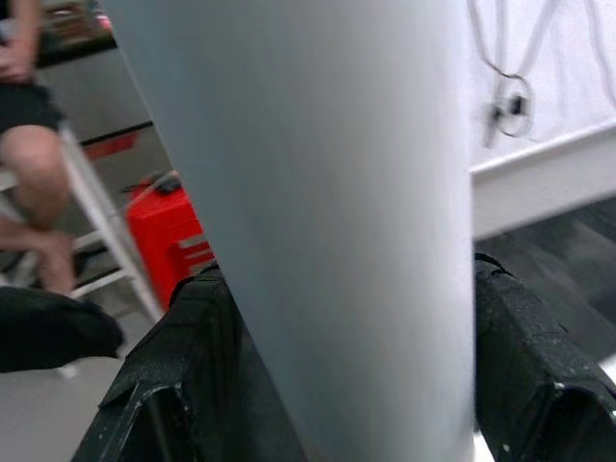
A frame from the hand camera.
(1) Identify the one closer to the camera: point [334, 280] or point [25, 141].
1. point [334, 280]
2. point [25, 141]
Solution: 1
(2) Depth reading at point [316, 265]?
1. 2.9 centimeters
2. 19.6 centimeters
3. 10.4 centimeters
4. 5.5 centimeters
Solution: 4
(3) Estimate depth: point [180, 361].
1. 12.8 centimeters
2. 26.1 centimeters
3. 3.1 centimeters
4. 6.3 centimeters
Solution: 4
